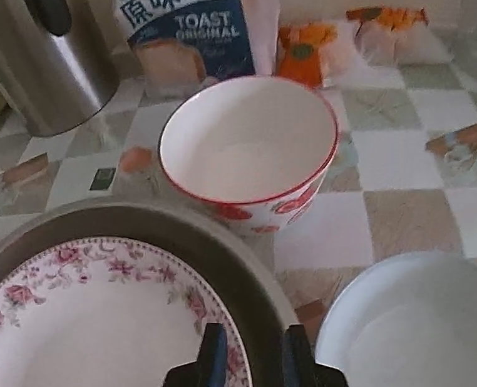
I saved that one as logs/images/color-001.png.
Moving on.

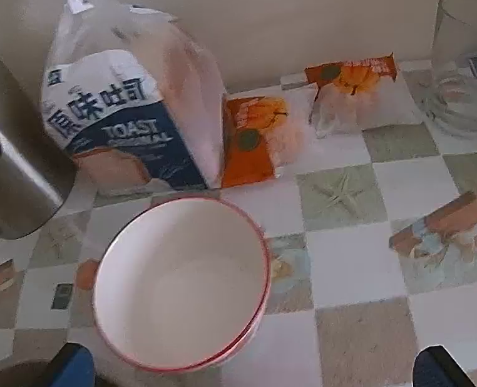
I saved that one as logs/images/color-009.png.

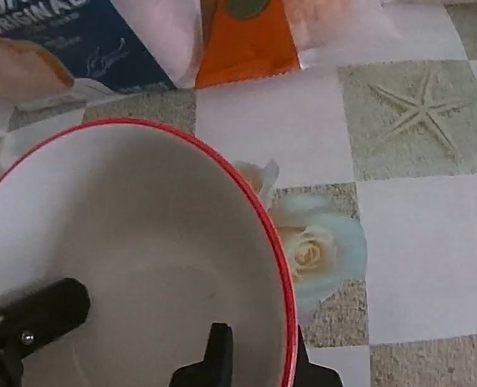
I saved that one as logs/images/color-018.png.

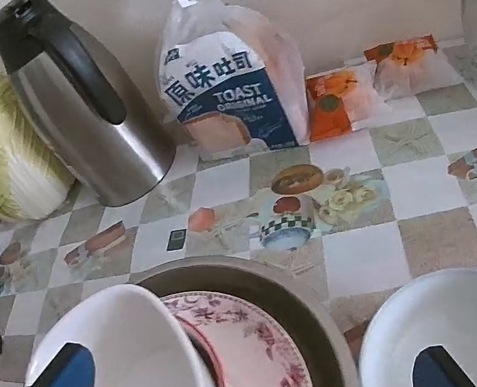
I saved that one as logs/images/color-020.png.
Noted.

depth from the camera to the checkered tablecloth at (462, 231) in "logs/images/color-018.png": 13 cm
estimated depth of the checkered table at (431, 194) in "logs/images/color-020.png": 31 cm
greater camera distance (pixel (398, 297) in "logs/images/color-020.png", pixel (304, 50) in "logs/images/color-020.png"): Pixel (304, 50) in "logs/images/color-020.png"
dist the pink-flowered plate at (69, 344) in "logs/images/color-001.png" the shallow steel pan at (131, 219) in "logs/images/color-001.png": 9 cm
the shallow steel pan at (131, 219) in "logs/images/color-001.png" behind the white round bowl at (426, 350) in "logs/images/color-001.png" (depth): 4 cm
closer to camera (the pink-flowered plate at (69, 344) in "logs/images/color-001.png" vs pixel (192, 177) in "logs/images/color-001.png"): The pink-flowered plate at (69, 344) in "logs/images/color-001.png"
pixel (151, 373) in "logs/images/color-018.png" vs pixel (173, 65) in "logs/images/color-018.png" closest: Pixel (151, 373) in "logs/images/color-018.png"
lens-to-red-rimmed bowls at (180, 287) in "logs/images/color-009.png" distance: 27 cm
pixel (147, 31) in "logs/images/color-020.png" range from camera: 46 cm
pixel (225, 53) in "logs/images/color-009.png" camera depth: 40 cm
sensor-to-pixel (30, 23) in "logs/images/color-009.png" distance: 35 cm
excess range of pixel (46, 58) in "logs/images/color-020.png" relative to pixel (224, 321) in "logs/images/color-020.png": 8 cm
